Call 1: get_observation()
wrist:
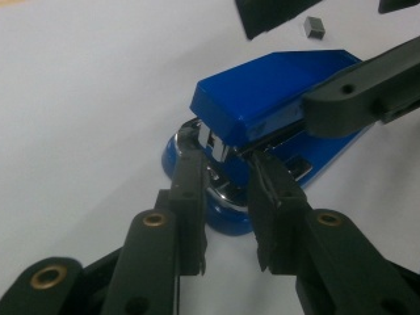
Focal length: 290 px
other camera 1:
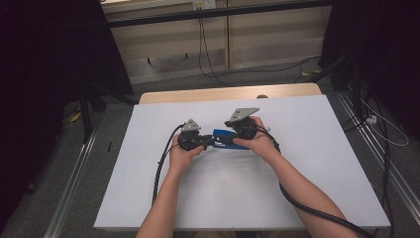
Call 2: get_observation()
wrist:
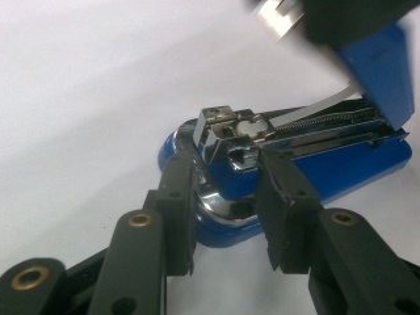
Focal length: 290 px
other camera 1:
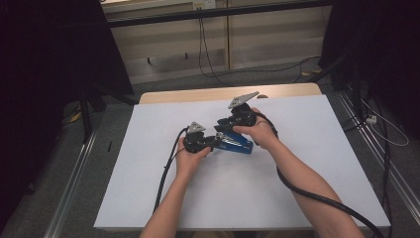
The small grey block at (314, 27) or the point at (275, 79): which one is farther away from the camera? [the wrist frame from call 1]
the small grey block at (314, 27)
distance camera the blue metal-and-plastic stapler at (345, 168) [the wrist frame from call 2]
around 13.3 cm
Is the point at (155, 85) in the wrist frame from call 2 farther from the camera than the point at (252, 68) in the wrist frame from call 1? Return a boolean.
true
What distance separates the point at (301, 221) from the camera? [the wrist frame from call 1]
around 6.6 cm
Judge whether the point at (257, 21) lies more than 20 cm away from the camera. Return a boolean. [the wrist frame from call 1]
false
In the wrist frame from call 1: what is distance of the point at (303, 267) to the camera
around 6.5 cm
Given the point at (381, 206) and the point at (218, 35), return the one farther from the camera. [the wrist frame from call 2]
the point at (218, 35)
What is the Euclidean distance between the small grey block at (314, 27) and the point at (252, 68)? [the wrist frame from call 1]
around 18.4 cm
